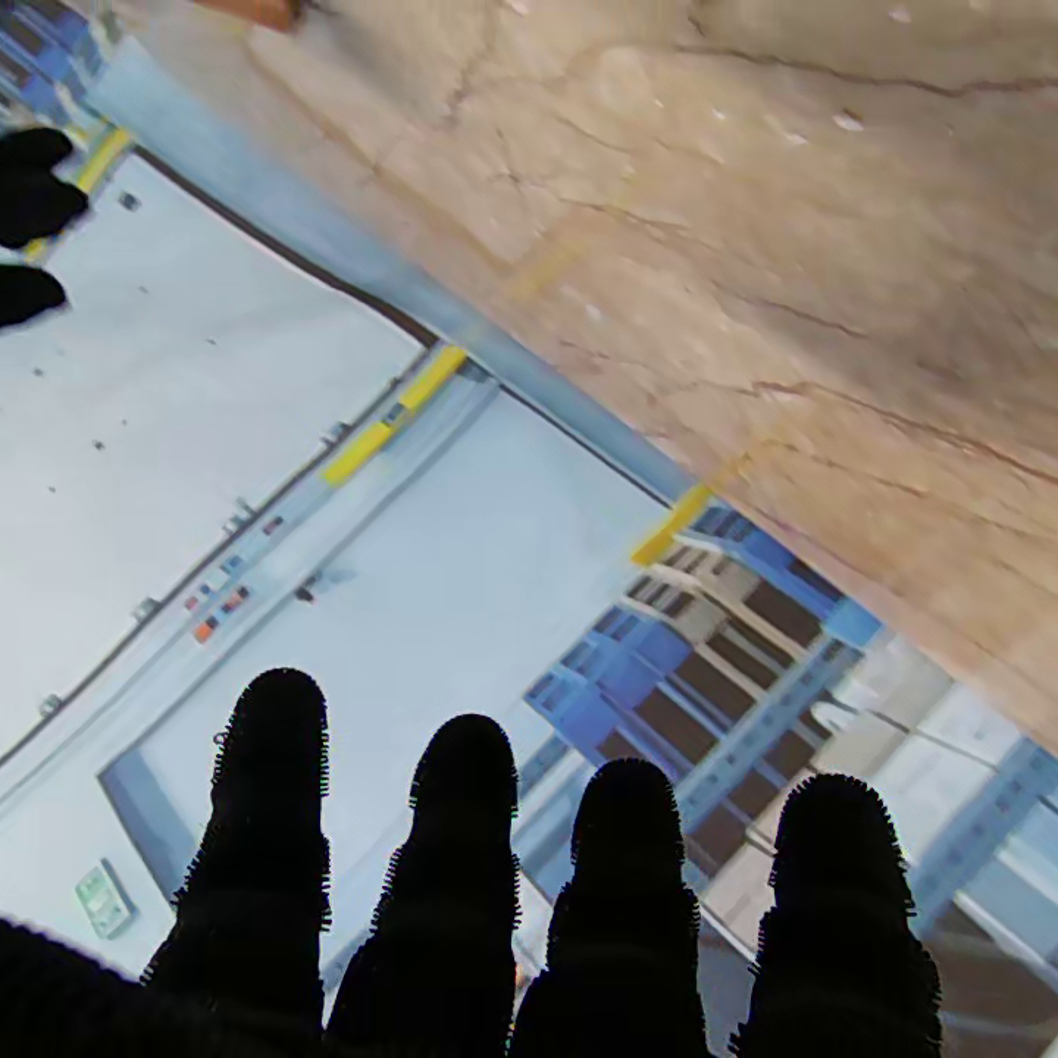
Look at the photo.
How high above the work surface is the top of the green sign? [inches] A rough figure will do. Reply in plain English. It reaches 18 in.
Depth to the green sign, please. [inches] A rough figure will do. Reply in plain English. The green sign sits about 20 in away.
